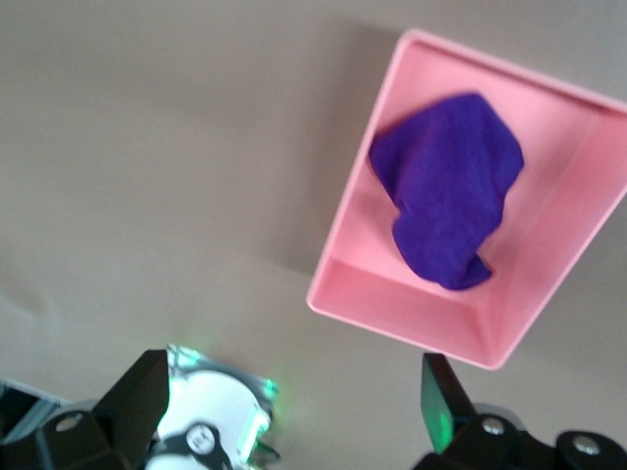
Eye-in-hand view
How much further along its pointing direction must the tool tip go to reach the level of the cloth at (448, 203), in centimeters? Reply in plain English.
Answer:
33.4 centimeters ahead.
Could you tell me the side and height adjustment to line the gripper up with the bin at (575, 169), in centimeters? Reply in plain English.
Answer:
28.7 centimeters to the right and 6.2 centimeters up should do it.
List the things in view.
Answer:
There is a pink bin, a crumpled purple cloth, black gripper fingers, and a white and black device with green lights on a pale surface.
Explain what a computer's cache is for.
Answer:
A cache keeps recently or often used data close at hand so the computer can get it again faster.
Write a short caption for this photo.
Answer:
A purple cloth lies in a pink bin on a pale surface, seen from above a robot's gripper.
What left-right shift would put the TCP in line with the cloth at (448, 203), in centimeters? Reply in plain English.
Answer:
About 15.2 centimeters to the right, I think.
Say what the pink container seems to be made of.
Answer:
Smooth plastic
